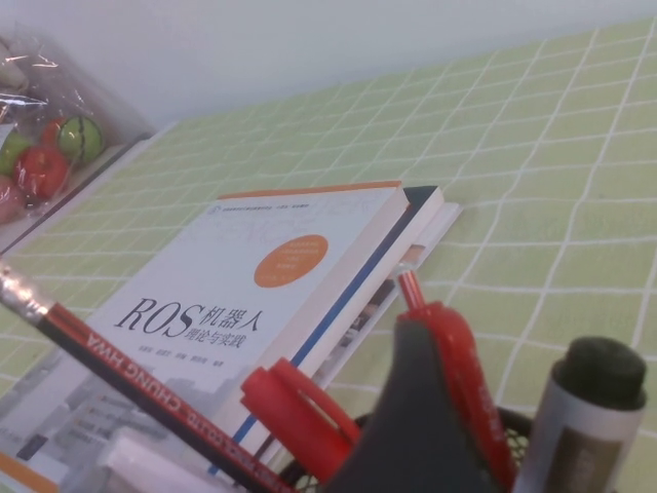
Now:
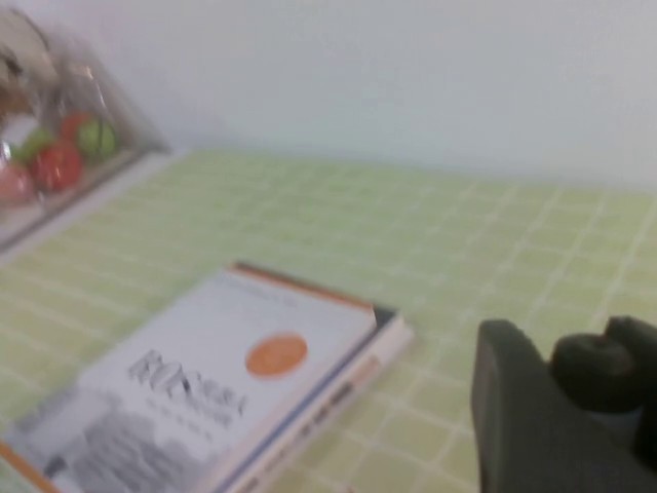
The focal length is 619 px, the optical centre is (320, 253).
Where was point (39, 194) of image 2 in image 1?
[29, 207]
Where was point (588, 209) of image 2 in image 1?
[640, 36]
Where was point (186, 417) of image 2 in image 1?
[188, 352]
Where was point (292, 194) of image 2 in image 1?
[289, 127]
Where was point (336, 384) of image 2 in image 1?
[373, 279]
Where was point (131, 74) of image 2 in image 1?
[99, 59]
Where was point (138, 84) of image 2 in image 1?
[108, 69]
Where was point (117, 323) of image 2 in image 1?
[111, 293]
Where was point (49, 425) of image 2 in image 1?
[27, 402]
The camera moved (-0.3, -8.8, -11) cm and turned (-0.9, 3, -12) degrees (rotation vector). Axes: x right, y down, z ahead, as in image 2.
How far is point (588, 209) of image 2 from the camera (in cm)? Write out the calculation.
Match in image 1: (640, 36)
Lens distortion: small
Corrected for the turn = (640, 36) rotated by (0.9, -3, 12) degrees = (639, 98)
Shift in y = 98 - 209 = -111 px
Pixels from centre = 98 - 253 = -155 px
Depth = (focal length * move down - pixels from centre * move ahead) / shift = (619 * (-8.8) - (-155) * (-11)) / (-111) = (-5447.2 - 1705) / (-111) = -7152.2 / (-111) = 64.4 cm
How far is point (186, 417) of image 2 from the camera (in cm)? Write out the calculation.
Match in image 1: (188, 352)
Lens distortion: small
Corrected for the turn = (188, 352) rotated by (0.9, -3, 12) degrees = (137, 310)
Shift in y = 310 - 417 = -107 px
Pixels from centre = 310 - 253 = 57 px
Depth = (focal length * move down - pixels from centre * move ahead) / shift = (619 * (-8.8) - 57 * (-11)) / (-107) = (-5447.2 - (-627)) / (-107) = -4820.2 / (-107) = 45.0 cm
